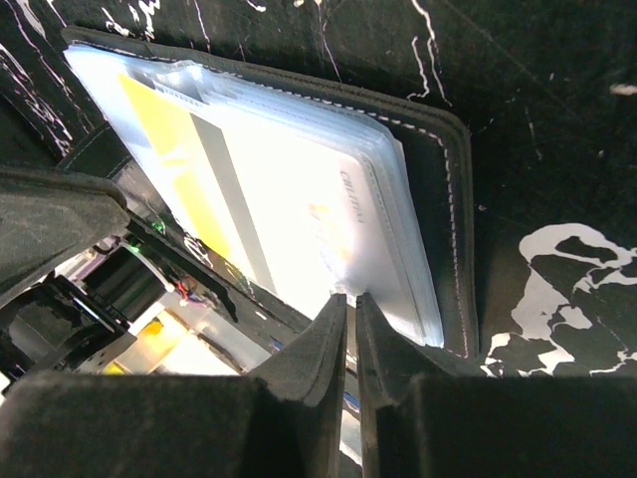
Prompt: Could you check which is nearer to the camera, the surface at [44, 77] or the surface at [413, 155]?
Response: The surface at [413, 155].

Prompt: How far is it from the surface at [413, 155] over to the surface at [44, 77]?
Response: 235 mm.

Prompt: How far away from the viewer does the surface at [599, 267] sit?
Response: 81 mm.

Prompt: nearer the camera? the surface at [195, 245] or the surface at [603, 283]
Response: The surface at [603, 283].

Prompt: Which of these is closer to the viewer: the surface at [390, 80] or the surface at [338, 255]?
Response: The surface at [390, 80].

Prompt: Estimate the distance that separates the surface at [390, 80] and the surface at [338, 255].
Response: 54 mm.

